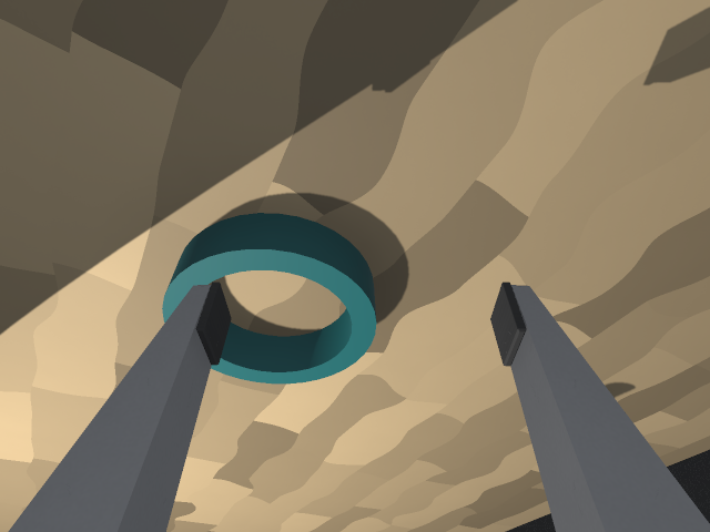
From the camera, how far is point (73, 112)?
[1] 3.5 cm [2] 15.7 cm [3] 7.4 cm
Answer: 2
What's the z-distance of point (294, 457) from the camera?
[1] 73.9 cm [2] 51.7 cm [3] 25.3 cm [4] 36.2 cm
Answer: 4
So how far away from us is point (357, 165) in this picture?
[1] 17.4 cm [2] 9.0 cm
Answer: 1
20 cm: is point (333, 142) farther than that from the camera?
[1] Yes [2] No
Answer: 2
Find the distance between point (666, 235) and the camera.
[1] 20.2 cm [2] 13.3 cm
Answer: 1
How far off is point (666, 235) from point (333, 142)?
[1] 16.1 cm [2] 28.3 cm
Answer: 1
